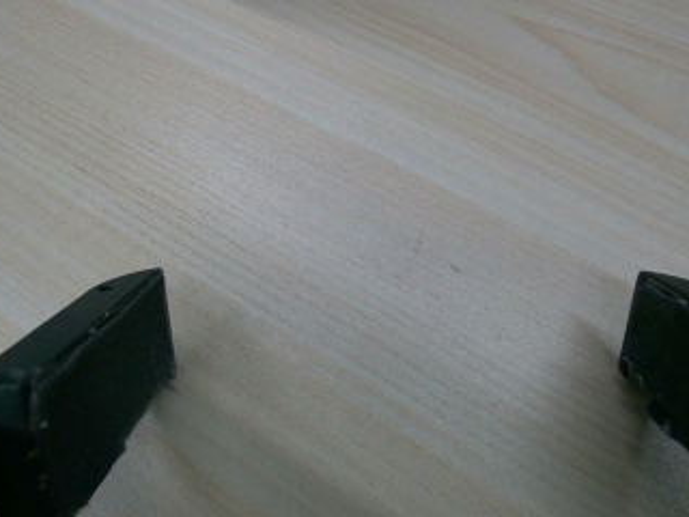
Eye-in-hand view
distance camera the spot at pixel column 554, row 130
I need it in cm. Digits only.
12.5
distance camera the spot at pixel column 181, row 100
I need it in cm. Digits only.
13.2
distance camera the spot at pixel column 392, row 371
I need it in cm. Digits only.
9.7
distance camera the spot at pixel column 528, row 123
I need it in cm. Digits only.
12.6
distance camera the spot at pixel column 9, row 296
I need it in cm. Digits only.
10.7
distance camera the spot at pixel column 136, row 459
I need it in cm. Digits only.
9.1
